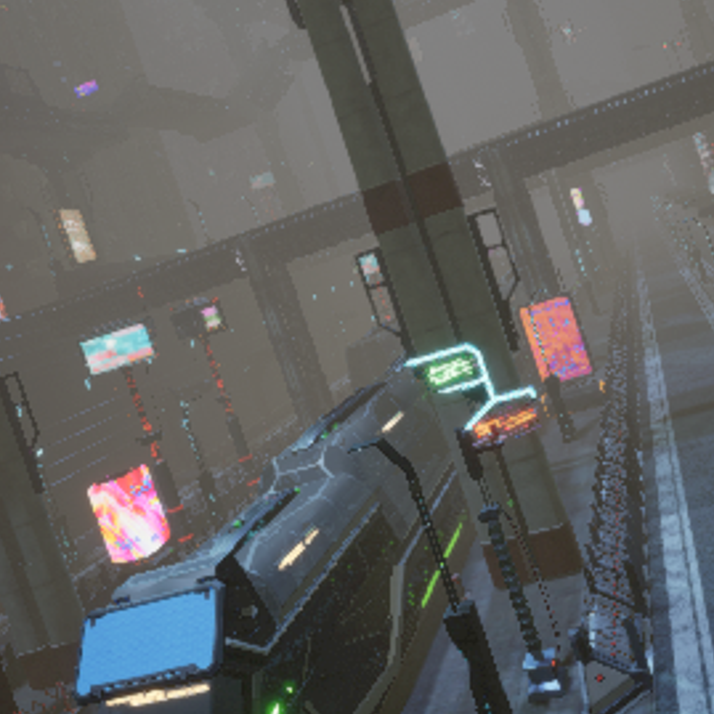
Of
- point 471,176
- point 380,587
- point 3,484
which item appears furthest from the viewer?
point 471,176

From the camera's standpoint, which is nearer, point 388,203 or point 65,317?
point 388,203

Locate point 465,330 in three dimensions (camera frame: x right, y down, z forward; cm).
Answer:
(265, -69, 1992)

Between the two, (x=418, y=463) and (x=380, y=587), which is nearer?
(x=380, y=587)

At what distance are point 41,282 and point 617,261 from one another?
160 ft

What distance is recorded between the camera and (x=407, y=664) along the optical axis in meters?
21.6

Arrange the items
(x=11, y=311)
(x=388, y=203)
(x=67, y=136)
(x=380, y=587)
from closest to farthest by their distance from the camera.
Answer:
(x=380, y=587), (x=388, y=203), (x=67, y=136), (x=11, y=311)

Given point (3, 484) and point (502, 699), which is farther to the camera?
point (3, 484)

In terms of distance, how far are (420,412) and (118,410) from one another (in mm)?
30483

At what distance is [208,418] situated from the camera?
201 ft

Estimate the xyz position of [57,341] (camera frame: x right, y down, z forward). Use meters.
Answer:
(-16.54, -1.14, 49.17)

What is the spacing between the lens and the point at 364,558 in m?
18.1

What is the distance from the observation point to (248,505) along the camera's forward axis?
36.0 m

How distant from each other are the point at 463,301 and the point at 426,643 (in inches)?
346

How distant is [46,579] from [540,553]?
13.9 m

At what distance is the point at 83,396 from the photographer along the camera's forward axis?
1968 inches

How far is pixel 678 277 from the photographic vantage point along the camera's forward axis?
63.5m

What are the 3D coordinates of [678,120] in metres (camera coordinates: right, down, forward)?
(14.75, -10.83, 36.85)

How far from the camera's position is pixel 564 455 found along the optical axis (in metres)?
29.8

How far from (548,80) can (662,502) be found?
199 feet

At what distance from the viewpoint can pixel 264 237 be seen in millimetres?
43265

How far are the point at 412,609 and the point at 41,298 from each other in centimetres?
5207

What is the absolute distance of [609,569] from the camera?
1722cm
